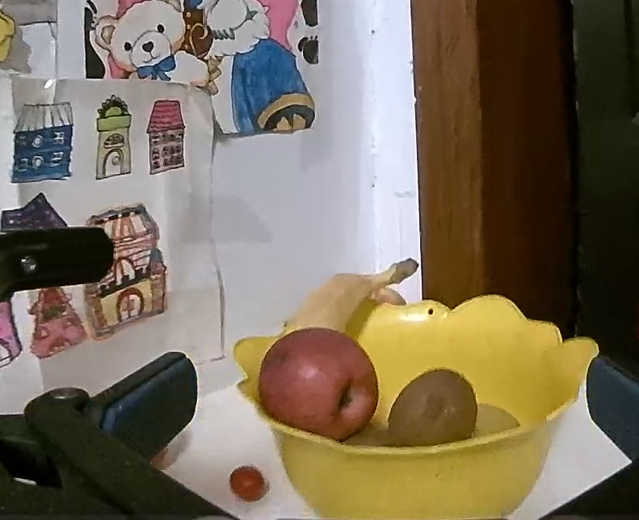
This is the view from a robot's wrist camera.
What is the Euclidean distance between pixel (96, 338) and pixel (269, 200), in cm?
Answer: 22.2 cm
Which one is closer up, pixel (269, 200) or pixel (81, 110)?
Answer: That would be pixel (81, 110).
Does pixel (347, 30) lie beyond 140 cm of the camera? Yes or no?
Answer: No.
Measure pixel (347, 30) to pixel (524, 227), straight line. [cm]
Answer: I get 30.8 cm.
Let me know the depth of pixel (452, 314). [cm]
Answer: Around 45.3 cm.
How do pixel (524, 227) and pixel (96, 338) compare, which is closer to the camera?
Answer: Should be pixel (96, 338).
How far away does pixel (347, 58) sit from the point where this was shot, in cm?
Answer: 64.8 cm from the camera.
Distance of pixel (452, 314) relative to pixel (347, 58), in cm?
Answer: Looks like 33.7 cm.
